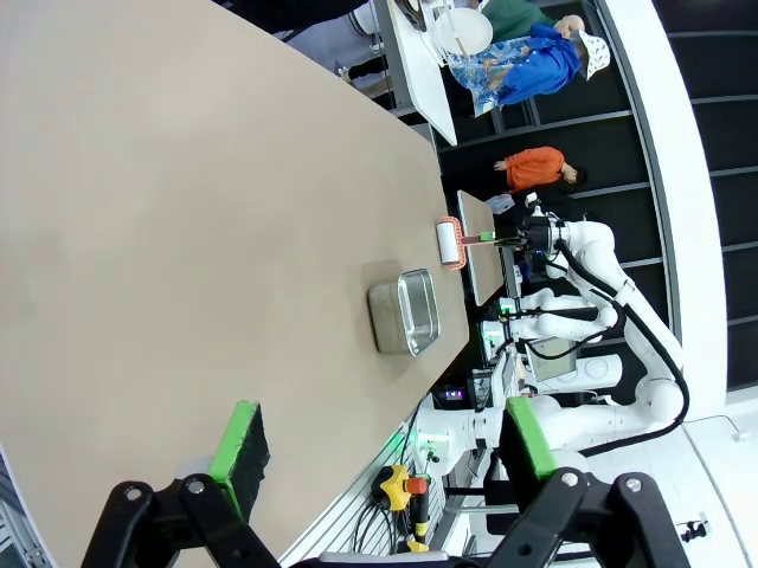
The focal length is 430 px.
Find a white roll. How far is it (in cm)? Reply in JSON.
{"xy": [445, 230], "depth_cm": 107.8}
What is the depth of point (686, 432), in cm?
279.4
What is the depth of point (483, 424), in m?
1.056
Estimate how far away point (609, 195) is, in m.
3.225
